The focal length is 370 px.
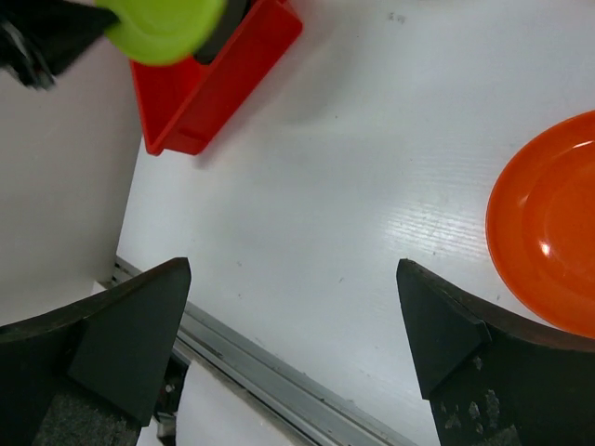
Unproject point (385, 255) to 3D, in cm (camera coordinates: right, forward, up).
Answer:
(7.4, 34.0, -3.3)

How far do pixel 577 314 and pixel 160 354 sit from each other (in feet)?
0.834

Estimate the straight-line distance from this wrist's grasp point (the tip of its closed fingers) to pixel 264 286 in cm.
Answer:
30.3

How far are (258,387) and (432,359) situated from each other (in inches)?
14.51

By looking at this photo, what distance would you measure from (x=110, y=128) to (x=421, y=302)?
2.619 feet

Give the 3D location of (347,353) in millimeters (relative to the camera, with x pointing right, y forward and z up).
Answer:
(40, 353, -129)

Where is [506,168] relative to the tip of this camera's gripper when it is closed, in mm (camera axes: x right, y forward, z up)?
(154, 118, 57)

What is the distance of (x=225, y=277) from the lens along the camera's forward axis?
49.5cm

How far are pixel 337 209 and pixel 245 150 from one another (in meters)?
0.186

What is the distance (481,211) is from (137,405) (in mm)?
272

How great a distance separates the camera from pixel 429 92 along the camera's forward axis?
13.16 inches

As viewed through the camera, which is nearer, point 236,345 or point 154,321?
point 154,321

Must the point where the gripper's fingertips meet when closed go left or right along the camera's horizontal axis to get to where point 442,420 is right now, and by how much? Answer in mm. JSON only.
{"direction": "right", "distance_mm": 44}

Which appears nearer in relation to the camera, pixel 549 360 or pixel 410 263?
pixel 549 360

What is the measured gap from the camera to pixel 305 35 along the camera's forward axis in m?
0.458

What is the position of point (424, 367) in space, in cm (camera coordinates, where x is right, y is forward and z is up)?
(3.7, 11.4, -4.6)

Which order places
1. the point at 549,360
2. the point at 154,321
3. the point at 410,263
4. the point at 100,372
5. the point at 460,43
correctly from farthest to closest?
the point at 460,43 → the point at 410,263 → the point at 154,321 → the point at 100,372 → the point at 549,360

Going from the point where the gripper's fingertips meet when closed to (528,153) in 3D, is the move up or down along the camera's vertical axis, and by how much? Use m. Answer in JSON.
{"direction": "up", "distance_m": 0.067}

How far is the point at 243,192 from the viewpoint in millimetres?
495

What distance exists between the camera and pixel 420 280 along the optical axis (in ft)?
0.388

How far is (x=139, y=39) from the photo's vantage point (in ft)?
1.122

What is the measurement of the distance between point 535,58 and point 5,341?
13.72 inches

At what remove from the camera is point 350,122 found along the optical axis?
0.390 m

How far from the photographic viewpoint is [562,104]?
26.3cm

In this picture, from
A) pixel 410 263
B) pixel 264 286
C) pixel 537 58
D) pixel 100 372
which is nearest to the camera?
pixel 100 372

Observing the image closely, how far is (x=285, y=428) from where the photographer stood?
1.285 ft

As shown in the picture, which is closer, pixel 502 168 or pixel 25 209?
pixel 502 168
